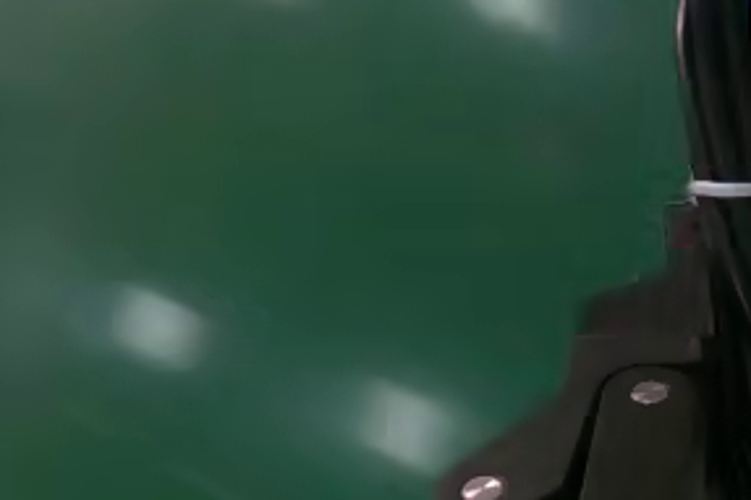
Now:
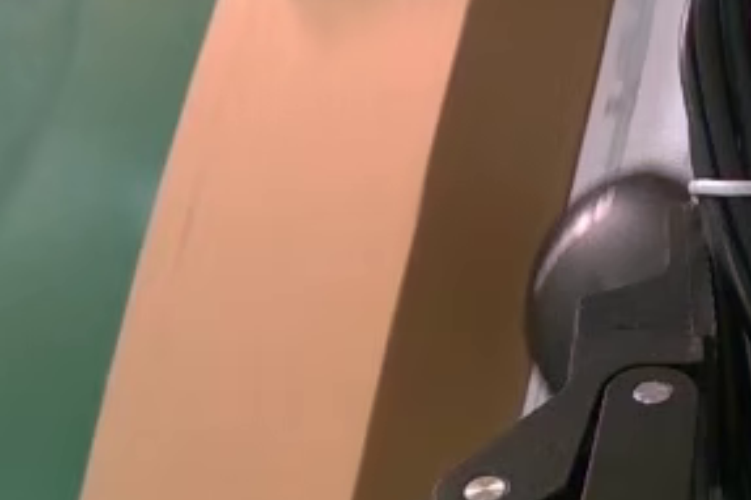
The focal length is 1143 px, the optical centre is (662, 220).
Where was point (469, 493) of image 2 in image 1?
on the gripper
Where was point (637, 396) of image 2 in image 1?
on the gripper
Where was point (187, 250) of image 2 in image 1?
out of view
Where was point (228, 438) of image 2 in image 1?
out of view
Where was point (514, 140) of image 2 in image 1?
out of view
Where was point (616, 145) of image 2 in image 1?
out of view
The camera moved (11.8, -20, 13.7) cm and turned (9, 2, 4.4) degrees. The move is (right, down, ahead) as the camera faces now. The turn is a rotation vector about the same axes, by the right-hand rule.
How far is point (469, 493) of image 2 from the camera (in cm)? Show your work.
Same point in image 1: it moves with the camera, so can't triangulate
Depth ≈ 10.7 cm
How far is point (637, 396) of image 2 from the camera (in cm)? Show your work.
Same point in image 1: it moves with the camera, so can't triangulate
Depth ≈ 12.0 cm
